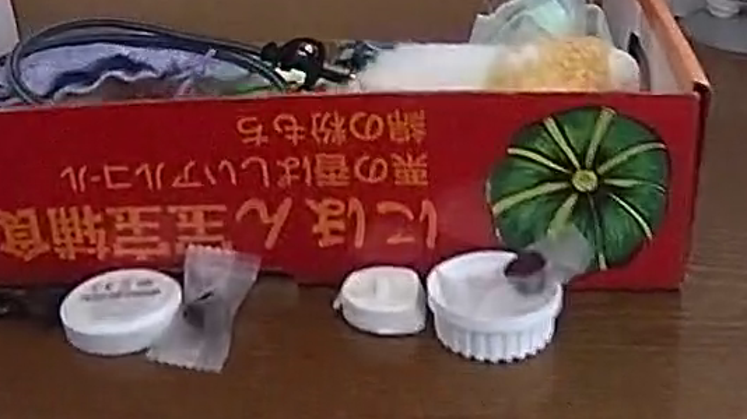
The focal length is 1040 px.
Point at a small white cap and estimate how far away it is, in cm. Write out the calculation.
Pixel: (383, 303)
Endpoints: (333, 301), (424, 301)
Size in pixels = 424 - 333 = 91 px
Real size ≈ 2.9 cm
Distance = focal length × real size / size in pixels = 1040 × 2.9 / 91 = 33.1 cm
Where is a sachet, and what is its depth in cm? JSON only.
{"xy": [209, 321], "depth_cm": 33.3}
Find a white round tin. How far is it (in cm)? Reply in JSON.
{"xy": [125, 314], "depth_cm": 33.9}
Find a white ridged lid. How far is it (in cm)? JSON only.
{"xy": [495, 310], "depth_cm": 30.4}
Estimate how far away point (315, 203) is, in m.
0.34
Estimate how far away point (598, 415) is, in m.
0.28
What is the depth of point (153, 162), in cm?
33.9
